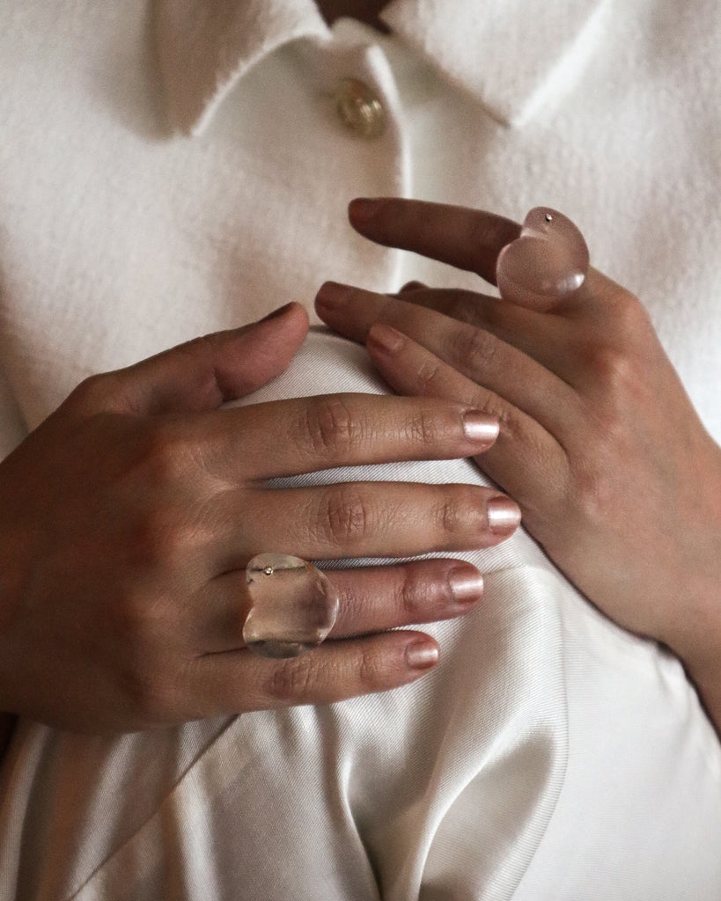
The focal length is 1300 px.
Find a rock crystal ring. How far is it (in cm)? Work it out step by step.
Location: (287, 605)
Opposite edges: (283, 554), (290, 655)
Apparent size = sqrt((290 - 283)^2 + (655 - 554)^2) = 101 px
Physical size: about 2.5 cm
Distance from the camera = focal length * physical size / apparent size = 1300 * 2.5 / 101 = 32.2 cm
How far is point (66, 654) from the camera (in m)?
0.34
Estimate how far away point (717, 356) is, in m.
0.47
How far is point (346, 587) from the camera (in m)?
0.33
